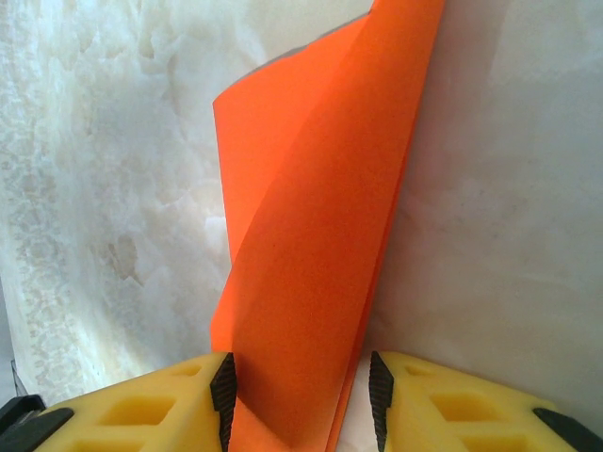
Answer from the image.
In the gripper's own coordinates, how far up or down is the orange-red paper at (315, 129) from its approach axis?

up by 56 mm

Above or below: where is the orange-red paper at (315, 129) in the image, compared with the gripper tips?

above

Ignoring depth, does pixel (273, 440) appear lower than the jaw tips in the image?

yes

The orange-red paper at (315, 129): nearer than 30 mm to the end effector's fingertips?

no

